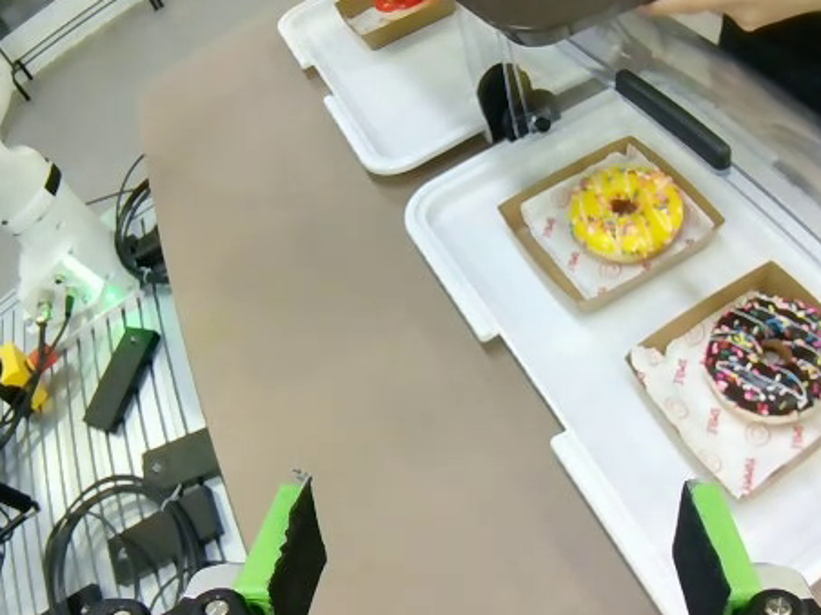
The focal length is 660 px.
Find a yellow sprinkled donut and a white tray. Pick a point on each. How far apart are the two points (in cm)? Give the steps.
Yellow sprinkled donut: at (627, 214), depth ≈ 52.2 cm
White tray: at (627, 465), depth ≈ 43.8 cm
Difference across the image ≈ 18.6 cm
Depth difference = 52.2 - 43.8 = 8.4 cm
Total distance = √(difference across the image² + depth difference²) = √(18.6² + 8.4²) = 20.4 cm
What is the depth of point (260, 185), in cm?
70.3
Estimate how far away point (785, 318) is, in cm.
42.6
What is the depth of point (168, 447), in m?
0.707
